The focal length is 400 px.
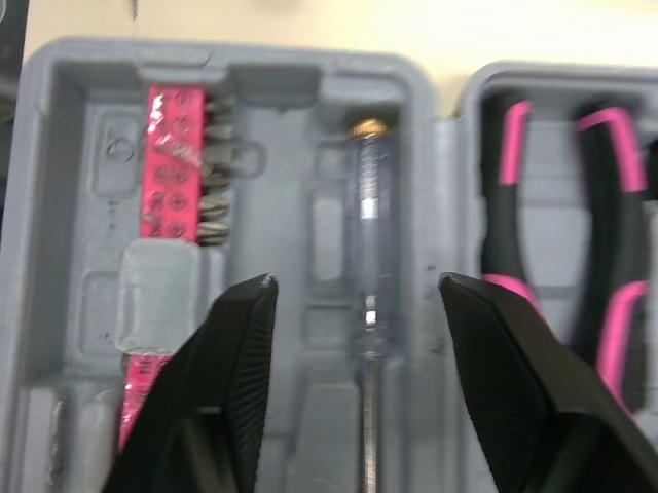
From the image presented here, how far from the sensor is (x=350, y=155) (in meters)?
0.127

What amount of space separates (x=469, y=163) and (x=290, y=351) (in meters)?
0.080

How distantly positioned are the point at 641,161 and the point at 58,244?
182mm

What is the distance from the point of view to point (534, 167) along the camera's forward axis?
132 mm

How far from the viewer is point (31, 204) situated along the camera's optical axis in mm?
109

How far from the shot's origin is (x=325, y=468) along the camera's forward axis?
0.115 metres

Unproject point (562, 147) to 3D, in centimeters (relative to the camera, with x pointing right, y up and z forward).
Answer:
(7.9, 3.5, 13.4)

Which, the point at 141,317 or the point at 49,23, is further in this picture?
the point at 49,23

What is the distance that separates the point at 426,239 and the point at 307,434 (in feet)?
0.218

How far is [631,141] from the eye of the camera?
123mm

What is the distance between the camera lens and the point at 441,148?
121mm

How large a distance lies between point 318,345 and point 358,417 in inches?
0.94

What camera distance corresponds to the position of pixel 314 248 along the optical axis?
12.7 cm

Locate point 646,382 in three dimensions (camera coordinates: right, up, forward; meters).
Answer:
(0.094, -0.039, 0.117)

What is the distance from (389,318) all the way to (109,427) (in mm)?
83

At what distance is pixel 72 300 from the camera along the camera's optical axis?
0.121 meters

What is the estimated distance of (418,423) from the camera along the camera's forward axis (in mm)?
112

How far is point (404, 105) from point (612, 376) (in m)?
0.101

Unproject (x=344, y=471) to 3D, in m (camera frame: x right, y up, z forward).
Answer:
(0.005, -0.064, 0.115)
